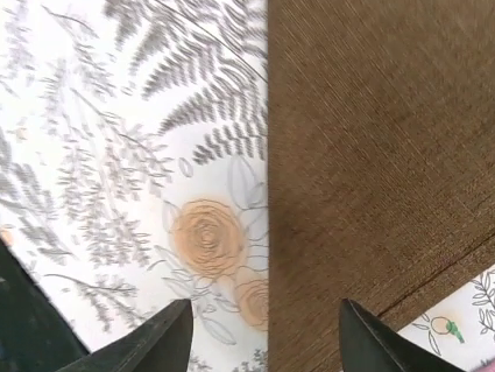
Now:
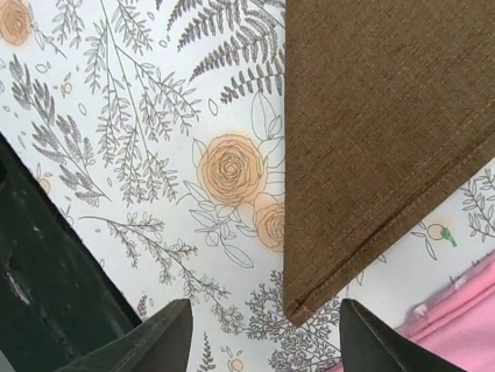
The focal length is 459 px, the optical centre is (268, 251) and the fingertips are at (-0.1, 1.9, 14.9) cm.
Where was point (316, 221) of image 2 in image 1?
[303, 310]
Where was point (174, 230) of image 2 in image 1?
[147, 297]
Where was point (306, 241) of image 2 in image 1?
[293, 329]
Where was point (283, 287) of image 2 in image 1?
[268, 367]
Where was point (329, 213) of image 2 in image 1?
[318, 301]
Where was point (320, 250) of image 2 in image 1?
[308, 339]
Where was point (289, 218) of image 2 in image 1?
[273, 301]
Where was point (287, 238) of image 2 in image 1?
[270, 322]
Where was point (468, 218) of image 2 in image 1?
[479, 314]
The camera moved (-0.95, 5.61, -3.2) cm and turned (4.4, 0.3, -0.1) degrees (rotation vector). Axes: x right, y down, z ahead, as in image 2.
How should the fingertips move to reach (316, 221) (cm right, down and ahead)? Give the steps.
Same point in image 1: (303, 310)
Lens distortion: small
With the camera's turn undone = (303, 310) rotated by (-4.4, -0.3, 0.1) degrees = (301, 346)
Parallax in y = 346 - 221 = 125 px
Pixels from centre = 346 - 251 = 95 px
Depth = (focal length · move down - pixels from centre · move ahead) / parallax = (459 · 5.61 - 95 · (-3.2)) / 125 = (2574.99 - (-304)) / 125 = 2878.99 / 125 = 23.0 cm
Right of the camera = (x - centre x) · depth / focal length = (316 - 268) · 23.0 / 459 = 2.4 cm
Down from the camera = (y - centre y) · depth / focal length = (221 - 251) · 23.0 / 459 = -1.5 cm
From the fingertips = (right, down, depth) - fingertips = (2.4, -1.5, 23.0) - (-0.1, 1.9, 14.9) = (2.5, -3.4, 8.1) cm
Between the fingers? no
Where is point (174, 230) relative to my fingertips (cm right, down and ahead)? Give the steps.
Same point in image 1: (147, 297)
Lens distortion: small
With the camera's turn undone = (147, 297) rotated by (-4.4, -0.3, 0.1) degrees = (143, 333)
Parallax in y = 333 - 230 = 103 px
Pixels from centre = 333 - 251 = 82 px
Depth = (focal length · move down - pixels from centre · move ahead) / parallax = (459 · 5.61 - 82 · (-3.2)) / 103 = (2574.99 - (-262.4)) / 103 = 2837.39 / 103 = 27.5 cm
Right of the camera = (x - centre x) · depth / focal length = (174 - 268) · 27.5 / 459 = -5.6 cm
Down from the camera = (y - centre y) · depth / focal length = (230 - 251) · 27.5 / 459 = -1.3 cm
From the fingertips = (right, down, depth) - fingertips = (-5.6, -1.3, 27.5) - (-0.1, 1.9, 14.9) = (-5.5, -3.2, 12.6) cm
Between the fingers? no
